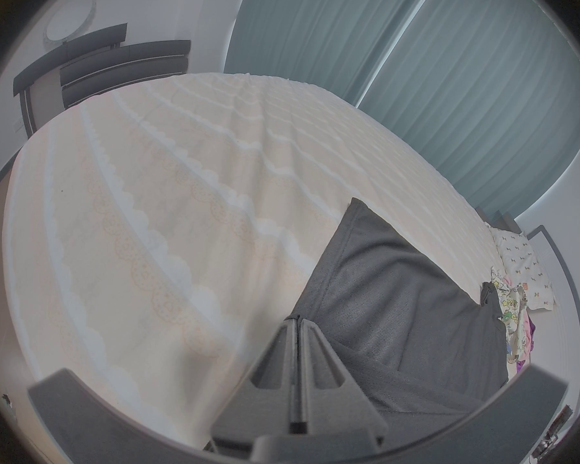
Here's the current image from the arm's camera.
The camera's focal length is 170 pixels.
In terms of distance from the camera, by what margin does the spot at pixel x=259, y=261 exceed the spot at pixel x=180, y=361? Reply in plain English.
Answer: The spot at pixel x=259, y=261 sits 2.1 inches further back.
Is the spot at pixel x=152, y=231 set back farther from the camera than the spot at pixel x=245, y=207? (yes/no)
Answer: No
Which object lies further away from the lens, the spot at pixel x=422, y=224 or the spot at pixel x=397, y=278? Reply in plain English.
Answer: Looks like the spot at pixel x=422, y=224.
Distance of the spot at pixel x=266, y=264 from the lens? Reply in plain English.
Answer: Roughly 5.0 inches from the viewpoint.
